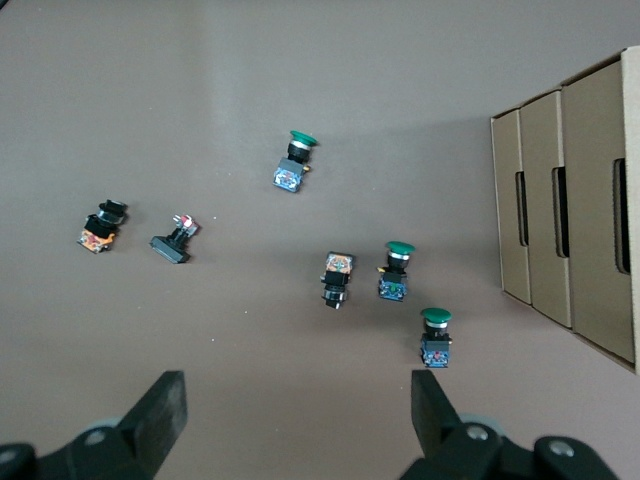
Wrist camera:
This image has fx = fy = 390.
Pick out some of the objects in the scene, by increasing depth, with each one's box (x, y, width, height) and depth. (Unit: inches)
- beige cardboard box: [562, 47, 78, 318]; 11.9 in
- beige cardboard box: [520, 90, 51, 237]; 15.5 in
- beige cardboard box: [492, 110, 38, 193]; 19.0 in
- green push button switch: [290, 130, 28, 17]; 20.2 in
- green push button switch: [386, 241, 29, 14]; 20.8 in
- green push button switch: [421, 308, 31, 16]; 21.2 in

